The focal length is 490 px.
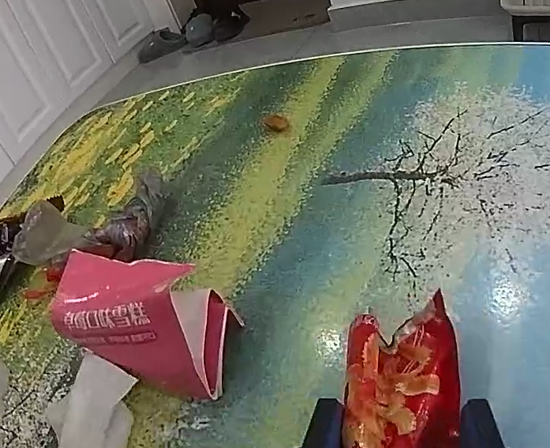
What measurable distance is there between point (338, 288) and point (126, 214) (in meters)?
0.117

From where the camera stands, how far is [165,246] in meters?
0.232

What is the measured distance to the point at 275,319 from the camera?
0.171 metres

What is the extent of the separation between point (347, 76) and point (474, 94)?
0.086 m

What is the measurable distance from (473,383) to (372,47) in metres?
1.463

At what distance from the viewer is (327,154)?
0.758 feet

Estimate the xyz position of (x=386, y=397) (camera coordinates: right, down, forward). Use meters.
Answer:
(0.027, 0.043, 0.112)

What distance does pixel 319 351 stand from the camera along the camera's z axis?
15.4 cm

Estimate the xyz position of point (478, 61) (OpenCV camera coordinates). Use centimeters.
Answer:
(10.9, -9.5, 24.6)

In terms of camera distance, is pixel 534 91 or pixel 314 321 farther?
pixel 534 91

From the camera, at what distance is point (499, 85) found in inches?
8.77

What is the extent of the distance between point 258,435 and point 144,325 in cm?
5.0

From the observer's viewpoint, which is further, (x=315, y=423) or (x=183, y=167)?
(x=183, y=167)

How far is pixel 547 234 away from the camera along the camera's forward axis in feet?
0.487

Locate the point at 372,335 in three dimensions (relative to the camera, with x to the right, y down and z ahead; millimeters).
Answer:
(26, 30, 129)

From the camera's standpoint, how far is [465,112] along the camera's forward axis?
21.6cm

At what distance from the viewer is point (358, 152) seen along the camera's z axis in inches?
8.78

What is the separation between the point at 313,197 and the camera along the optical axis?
211mm

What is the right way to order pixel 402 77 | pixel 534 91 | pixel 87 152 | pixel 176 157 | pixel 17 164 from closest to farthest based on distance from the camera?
1. pixel 534 91
2. pixel 402 77
3. pixel 176 157
4. pixel 87 152
5. pixel 17 164

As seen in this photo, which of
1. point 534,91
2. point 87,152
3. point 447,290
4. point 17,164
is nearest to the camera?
point 447,290

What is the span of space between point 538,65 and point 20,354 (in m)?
0.315

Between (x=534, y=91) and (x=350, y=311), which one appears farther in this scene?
(x=534, y=91)

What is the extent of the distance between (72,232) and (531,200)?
22.5 centimetres
